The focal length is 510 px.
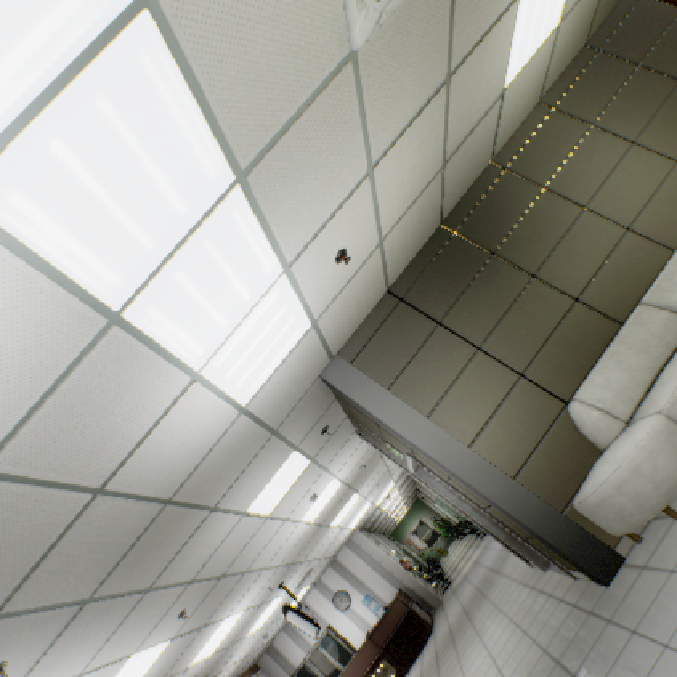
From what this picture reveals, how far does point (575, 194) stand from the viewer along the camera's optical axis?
19.3ft

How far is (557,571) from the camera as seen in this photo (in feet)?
20.0

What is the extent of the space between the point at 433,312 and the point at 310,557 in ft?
28.1

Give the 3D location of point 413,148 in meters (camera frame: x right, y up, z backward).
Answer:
(0.61, 1.54, -4.34)

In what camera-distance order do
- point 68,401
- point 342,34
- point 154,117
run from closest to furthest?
point 154,117 < point 68,401 < point 342,34

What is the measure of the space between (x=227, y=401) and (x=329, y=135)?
2.16m

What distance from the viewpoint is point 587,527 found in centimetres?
460

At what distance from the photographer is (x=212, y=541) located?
5718 millimetres

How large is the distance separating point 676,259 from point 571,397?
5.79 ft

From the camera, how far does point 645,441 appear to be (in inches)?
159

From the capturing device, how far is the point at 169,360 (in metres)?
3.22

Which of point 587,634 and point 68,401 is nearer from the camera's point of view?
point 68,401

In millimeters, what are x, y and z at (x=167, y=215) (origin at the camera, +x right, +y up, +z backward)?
(-844, 593, -2549)

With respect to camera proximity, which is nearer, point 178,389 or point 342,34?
point 342,34

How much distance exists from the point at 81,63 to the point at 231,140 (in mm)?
858

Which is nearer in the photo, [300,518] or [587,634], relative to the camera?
[587,634]

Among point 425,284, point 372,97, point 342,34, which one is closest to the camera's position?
point 342,34

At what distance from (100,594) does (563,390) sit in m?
4.64

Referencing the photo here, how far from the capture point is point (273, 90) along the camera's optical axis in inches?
106

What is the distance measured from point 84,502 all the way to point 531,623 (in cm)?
498

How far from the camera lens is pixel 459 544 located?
2448cm

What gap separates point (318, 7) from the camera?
2631 millimetres

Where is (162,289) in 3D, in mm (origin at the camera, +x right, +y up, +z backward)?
(-962, 256, -2803)
